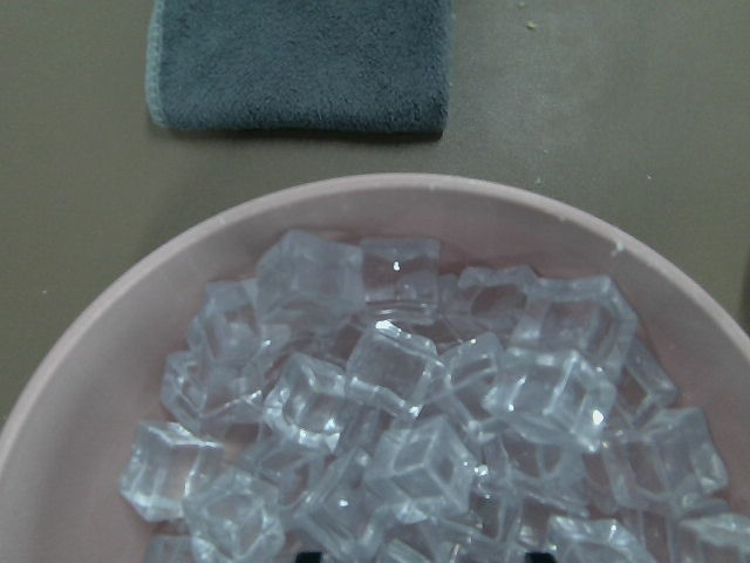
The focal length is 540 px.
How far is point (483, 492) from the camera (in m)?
0.168
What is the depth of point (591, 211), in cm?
22.9
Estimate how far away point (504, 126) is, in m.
0.232
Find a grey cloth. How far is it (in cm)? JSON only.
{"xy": [336, 65], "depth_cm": 22.3}
